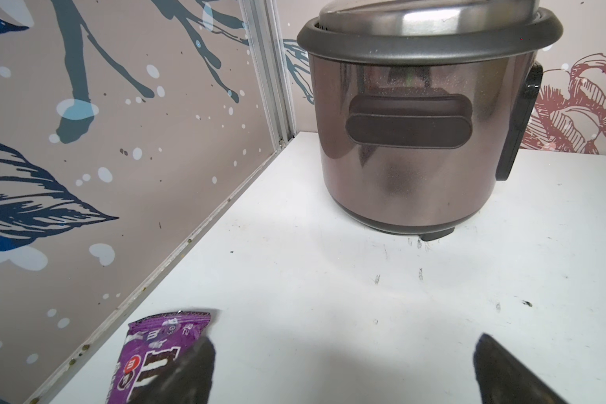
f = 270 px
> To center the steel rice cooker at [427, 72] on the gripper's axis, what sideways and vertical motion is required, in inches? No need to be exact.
right 2 in, up 3 in
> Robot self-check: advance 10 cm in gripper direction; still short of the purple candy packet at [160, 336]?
no
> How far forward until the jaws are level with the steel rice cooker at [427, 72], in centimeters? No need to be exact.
around 12 cm
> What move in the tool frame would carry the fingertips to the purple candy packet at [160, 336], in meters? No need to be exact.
left 0.13 m, down 0.09 m, forward 0.07 m
